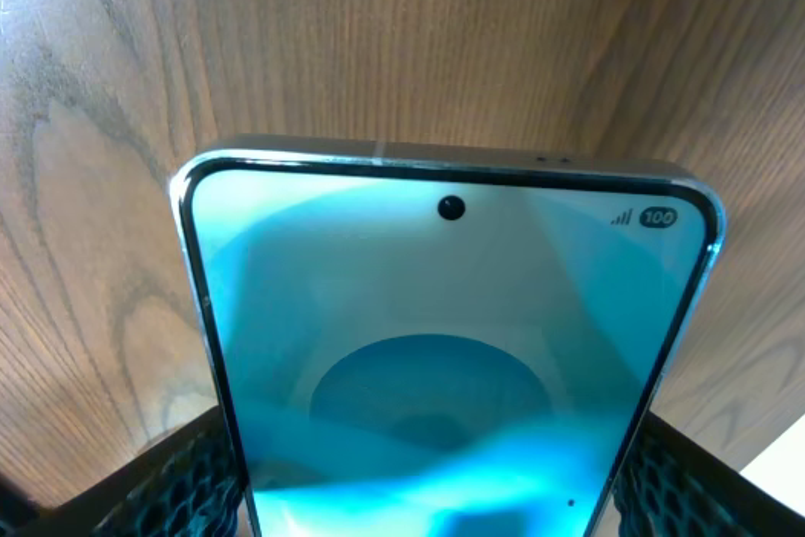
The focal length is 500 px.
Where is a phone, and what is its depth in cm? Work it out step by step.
Position in the image: (447, 289)
Opposite edges: (205, 336), (678, 336)
Size in the image = 678 − 205 = 473 px
Physical size ≈ 7.3 cm
Distance from the camera = focal length × physical size / size in the image = 500 × 7.3 / 473 = 7.7 cm
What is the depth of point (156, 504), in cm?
7.0
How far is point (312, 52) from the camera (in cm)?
19.3
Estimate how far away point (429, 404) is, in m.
0.084
